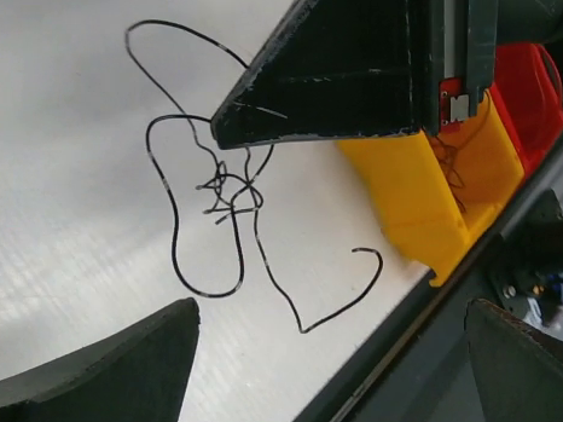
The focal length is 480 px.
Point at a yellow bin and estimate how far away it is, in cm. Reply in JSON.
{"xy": [437, 189], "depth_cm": 35.2}
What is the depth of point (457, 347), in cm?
45.9
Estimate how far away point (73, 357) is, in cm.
9.6
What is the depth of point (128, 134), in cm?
28.5
